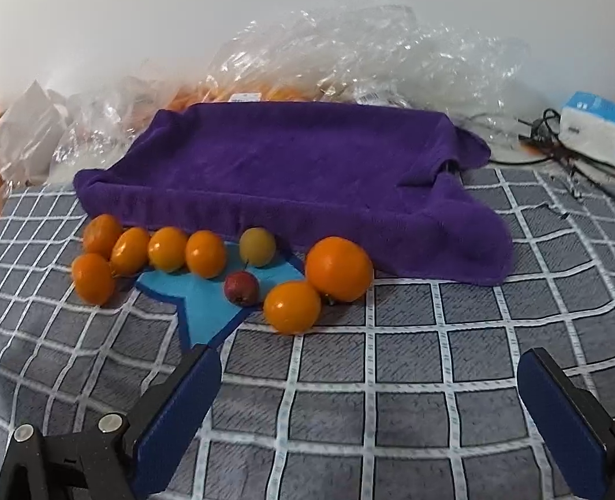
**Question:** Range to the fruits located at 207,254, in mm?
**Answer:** 240 millimetres from the camera.

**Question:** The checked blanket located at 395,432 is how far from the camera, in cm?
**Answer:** 15.3 centimetres from the camera.

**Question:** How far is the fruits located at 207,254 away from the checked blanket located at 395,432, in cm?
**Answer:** Approximately 16.4 centimetres.

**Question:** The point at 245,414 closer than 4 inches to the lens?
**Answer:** no

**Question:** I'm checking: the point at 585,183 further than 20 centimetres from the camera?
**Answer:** yes

